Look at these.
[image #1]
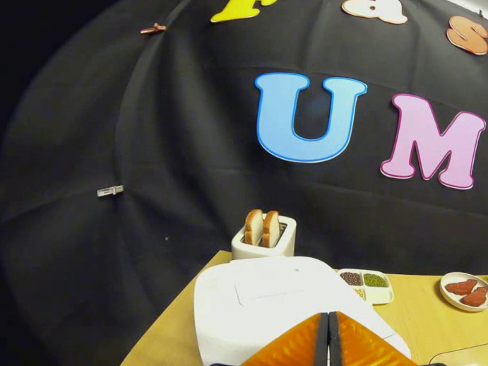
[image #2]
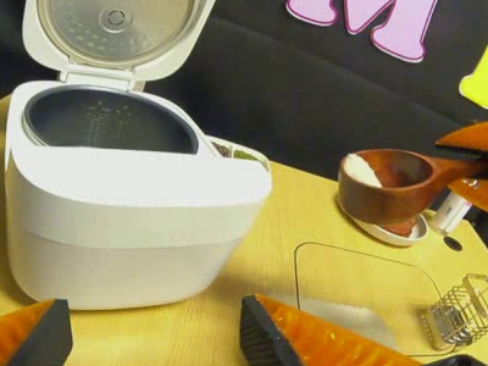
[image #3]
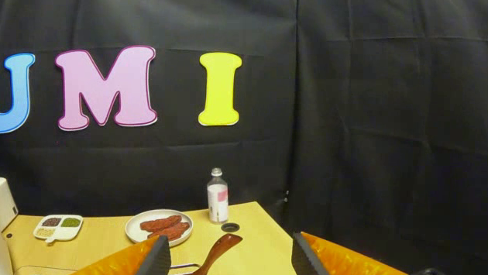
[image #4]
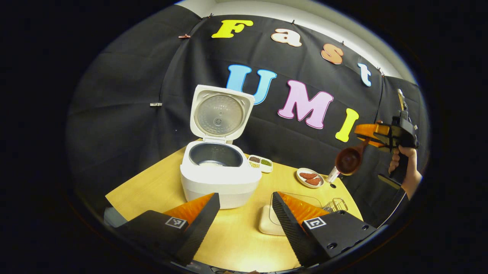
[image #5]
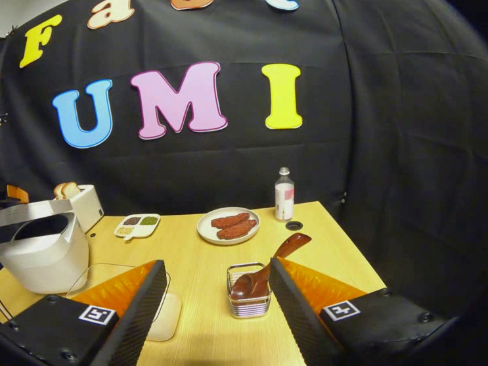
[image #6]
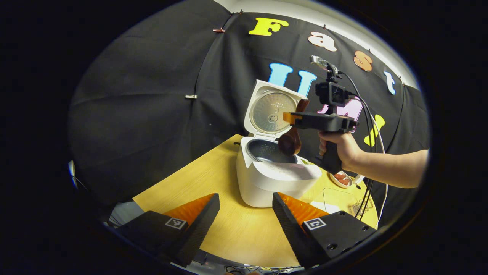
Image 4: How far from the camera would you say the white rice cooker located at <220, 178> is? 11.0in.
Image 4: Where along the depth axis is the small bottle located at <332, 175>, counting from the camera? 24.5in.
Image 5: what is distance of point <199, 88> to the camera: 27.4in.
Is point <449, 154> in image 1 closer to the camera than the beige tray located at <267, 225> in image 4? Nope.
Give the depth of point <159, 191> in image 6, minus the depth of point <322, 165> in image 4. -21.1in.
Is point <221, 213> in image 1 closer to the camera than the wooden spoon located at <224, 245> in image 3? Nope.
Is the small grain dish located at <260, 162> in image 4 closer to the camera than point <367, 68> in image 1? Nope.
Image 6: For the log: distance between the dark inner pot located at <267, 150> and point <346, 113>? 26.6in.
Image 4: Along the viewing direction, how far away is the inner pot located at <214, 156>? 21.2in.
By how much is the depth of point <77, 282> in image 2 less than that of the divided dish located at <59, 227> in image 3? 9.9in.
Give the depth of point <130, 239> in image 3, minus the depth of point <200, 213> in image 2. 11.0in.
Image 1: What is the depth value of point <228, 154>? 27.2in.
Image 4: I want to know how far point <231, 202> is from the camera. 12.6in.
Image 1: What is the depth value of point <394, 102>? 20.2in.
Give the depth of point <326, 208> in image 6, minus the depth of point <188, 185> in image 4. 3.7in.
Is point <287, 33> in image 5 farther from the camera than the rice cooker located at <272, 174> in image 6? Yep.
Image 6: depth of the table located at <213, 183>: 16.0in.
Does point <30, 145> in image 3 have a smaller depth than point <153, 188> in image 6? Nope.
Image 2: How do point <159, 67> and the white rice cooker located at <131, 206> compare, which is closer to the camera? The white rice cooker located at <131, 206>.
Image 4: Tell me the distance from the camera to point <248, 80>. 28.0in.
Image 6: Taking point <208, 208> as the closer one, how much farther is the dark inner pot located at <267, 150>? 17.2in.
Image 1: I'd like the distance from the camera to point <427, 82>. 18.2in.
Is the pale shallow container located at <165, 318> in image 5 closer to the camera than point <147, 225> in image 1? Yep.
